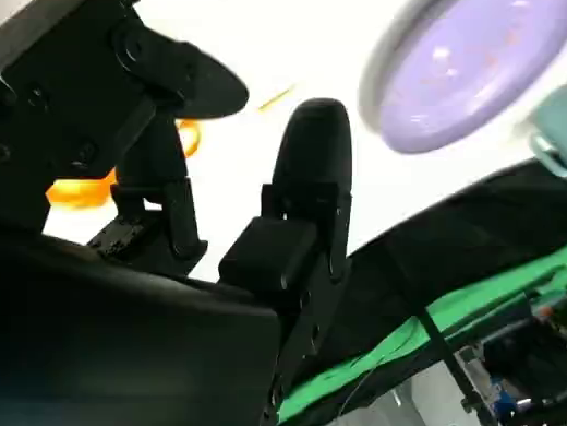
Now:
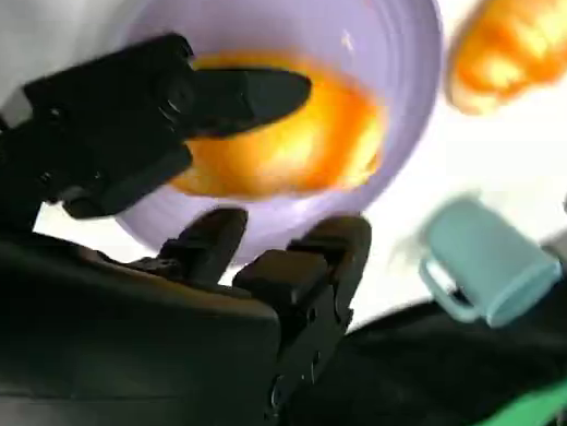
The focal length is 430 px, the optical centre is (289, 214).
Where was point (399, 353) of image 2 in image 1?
[482, 205]
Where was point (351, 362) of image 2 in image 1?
[442, 213]
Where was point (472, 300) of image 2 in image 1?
out of view
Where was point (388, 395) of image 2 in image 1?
[473, 237]
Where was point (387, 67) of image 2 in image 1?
[545, 9]
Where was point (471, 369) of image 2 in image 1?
[543, 216]
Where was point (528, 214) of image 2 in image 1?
out of view
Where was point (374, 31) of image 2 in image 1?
out of view
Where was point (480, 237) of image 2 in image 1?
out of view
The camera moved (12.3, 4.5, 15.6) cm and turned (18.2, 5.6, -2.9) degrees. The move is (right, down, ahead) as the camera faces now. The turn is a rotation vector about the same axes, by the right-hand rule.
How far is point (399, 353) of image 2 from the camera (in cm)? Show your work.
Same point in image 1: (482, 205)
Lens distortion: small
With the camera's turn undone = (482, 205) rotated by (-18.2, -5.6, 2.9) degrees = (438, 352)
Parallax in x = 438 − 399 = 39 px
Pixels from centre = 438 − 289 = 149 px
Depth = (focal length × move right − pixels from centre × move ahead) / parallax = (430 × 12.3 − 149 × 15.6) / 39 = (5289 − 2324.4) / 39 = 2964.6 / 39 = 76.0 cm
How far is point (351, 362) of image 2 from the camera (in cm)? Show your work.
Same point in image 1: (442, 213)
Lens distortion: small
With the camera's turn undone = (442, 213) rotated by (-18.2, -5.6, 2.9) degrees = (399, 359)
Parallax in x = 399 − 351 = 48 px
Pixels from centre = 399 − 289 = 110 px
Depth = (focal length × move right − pixels from centre × move ahead) / parallax = (430 × 12.3 − 110 × 15.6) / 48 = (5289 − 1716) / 48 = 3573 / 48 = 74.4 cm
